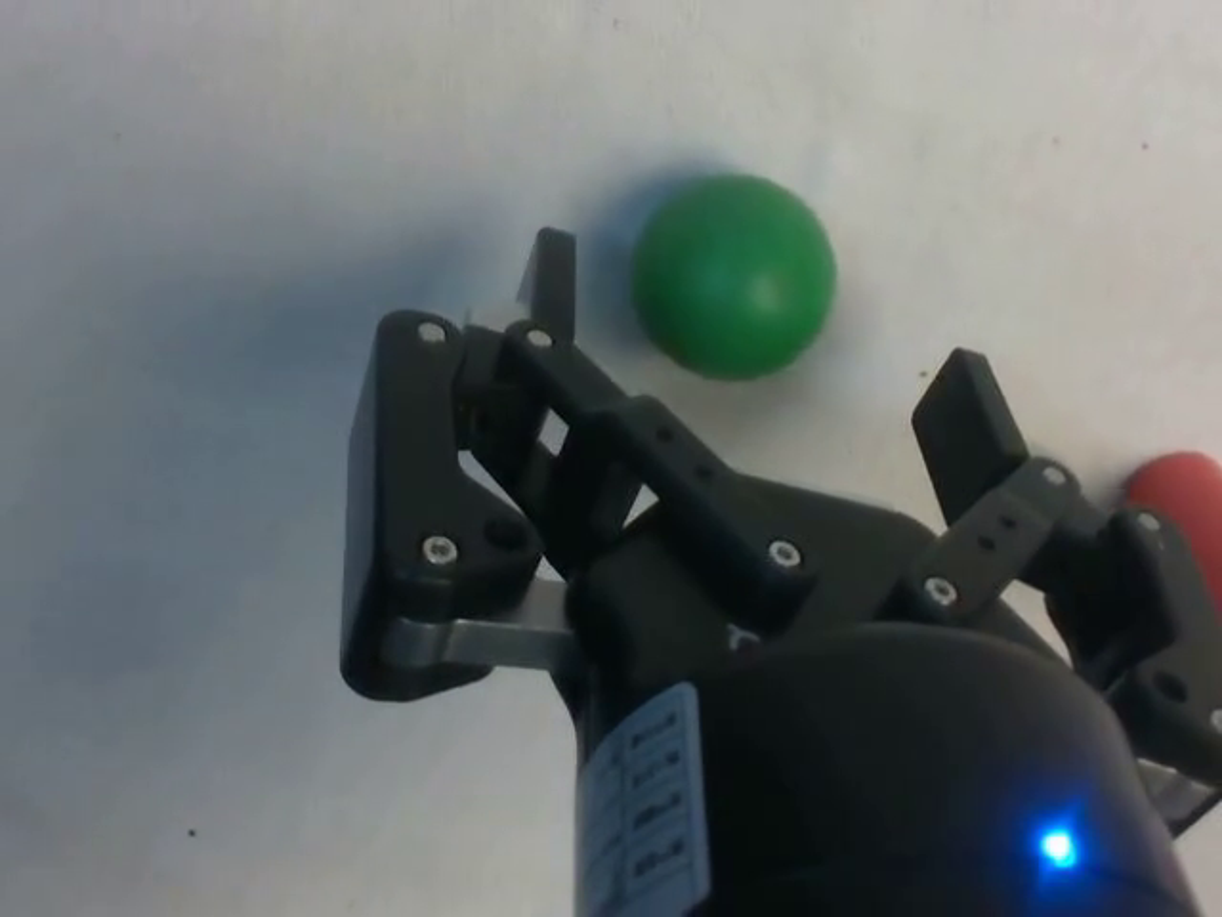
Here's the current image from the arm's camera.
For a 3 inches opening, is the ball narrow enough? (yes/no)
=> yes
